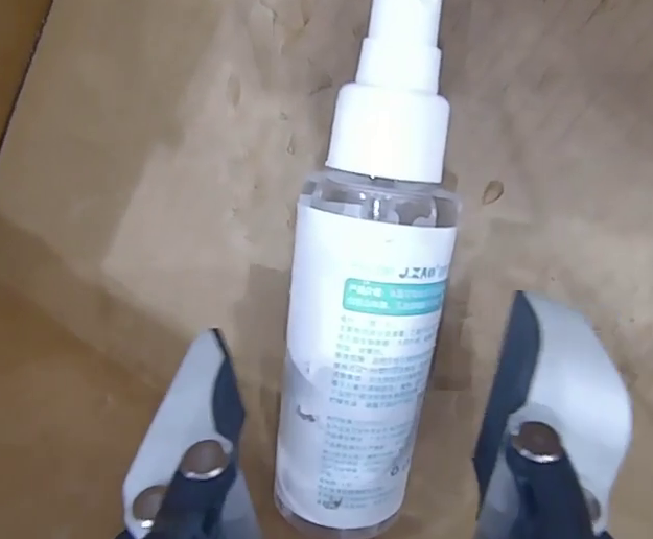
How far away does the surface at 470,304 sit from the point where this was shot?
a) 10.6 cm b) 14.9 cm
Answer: b
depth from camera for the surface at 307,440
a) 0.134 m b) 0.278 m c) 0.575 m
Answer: a
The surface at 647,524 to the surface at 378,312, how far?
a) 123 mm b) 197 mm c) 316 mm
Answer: a
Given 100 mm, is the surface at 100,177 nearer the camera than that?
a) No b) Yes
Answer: a
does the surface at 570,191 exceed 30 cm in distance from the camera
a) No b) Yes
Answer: a
